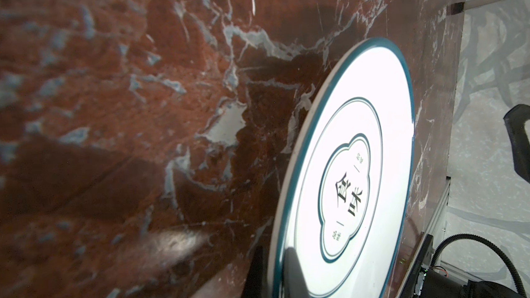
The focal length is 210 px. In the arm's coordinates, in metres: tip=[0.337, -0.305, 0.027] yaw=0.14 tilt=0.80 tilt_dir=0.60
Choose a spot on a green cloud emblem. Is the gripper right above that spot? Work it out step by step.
Green cloud emblem: pixel (354, 164)
Where the gripper would land: (253, 242)
Gap right in the image ≈ 0.086 m
Gap up in the image ≈ 0.025 m
Image right, in the arm's axes = (cos(yaw), sin(yaw)) = (cos(0.14), sin(0.14)) = (0.990, 0.140)
Image up, in the arm's axes = (-sin(yaw), cos(yaw)) = (-0.140, 0.990)
Move = gap right × image right + gap up × image up = 0.086 × (0.990, 0.140) + 0.025 × (-0.140, 0.990) = (0.082, 0.037) m
Target = tip + move = (0.337, -0.305) + (0.082, 0.037) = (0.419, -0.268) m
Distance to move = √(0.082² + 0.037²) = 0.090 m
Lined up (within 0.02 m)? 0.090 ≥ 0.02, so no
